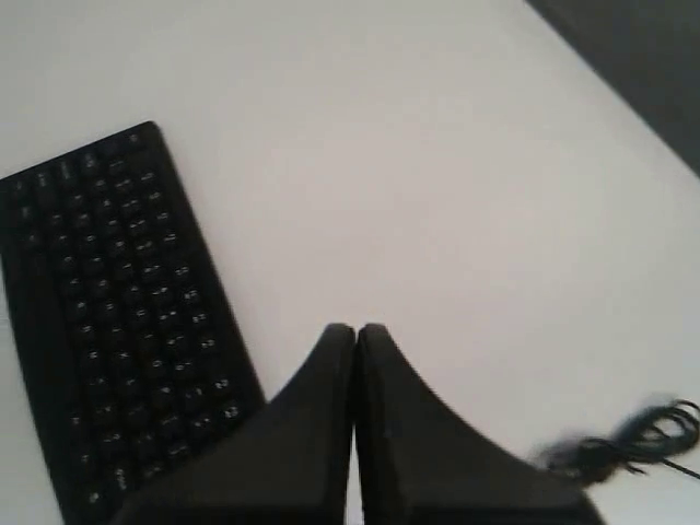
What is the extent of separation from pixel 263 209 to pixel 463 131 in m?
0.177

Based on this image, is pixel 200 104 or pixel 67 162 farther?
pixel 200 104

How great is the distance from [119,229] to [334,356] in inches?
13.66

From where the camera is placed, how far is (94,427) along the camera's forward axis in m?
0.346

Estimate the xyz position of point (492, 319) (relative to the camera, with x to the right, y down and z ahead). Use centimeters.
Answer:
(10.3, 5.7, 38.7)

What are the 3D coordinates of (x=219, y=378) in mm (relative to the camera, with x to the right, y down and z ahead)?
(-85, 90, 352)

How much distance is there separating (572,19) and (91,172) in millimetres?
432

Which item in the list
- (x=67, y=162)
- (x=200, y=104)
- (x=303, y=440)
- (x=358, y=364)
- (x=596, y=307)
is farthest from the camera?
(x=200, y=104)

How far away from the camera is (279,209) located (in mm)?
425

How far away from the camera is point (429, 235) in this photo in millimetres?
413

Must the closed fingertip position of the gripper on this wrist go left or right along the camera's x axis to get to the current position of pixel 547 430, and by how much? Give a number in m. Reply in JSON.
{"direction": "right", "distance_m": 0.129}

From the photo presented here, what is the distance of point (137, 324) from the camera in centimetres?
37.0

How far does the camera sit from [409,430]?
0.072 meters

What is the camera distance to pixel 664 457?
342 millimetres

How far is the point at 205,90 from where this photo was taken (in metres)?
0.471

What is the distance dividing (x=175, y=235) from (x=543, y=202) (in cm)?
28.0

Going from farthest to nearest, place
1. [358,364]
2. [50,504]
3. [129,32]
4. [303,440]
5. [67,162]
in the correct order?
1. [129,32]
2. [67,162]
3. [50,504]
4. [358,364]
5. [303,440]

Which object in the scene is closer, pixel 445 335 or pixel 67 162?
pixel 445 335

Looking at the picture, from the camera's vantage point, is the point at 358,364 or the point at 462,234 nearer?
the point at 358,364

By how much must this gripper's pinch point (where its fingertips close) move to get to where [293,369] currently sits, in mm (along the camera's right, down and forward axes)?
(-40, 56, 256)

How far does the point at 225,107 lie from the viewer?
1.521ft

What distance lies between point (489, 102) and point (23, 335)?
39.8cm

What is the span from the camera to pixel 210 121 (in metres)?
0.459

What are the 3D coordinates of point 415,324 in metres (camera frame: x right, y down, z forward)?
(0.047, 0.060, 0.386)

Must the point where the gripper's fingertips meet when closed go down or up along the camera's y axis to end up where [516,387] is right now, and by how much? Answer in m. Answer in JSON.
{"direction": "down", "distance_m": 0.067}

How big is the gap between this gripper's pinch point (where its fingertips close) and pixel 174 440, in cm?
26.3

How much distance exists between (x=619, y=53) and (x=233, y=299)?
389 millimetres
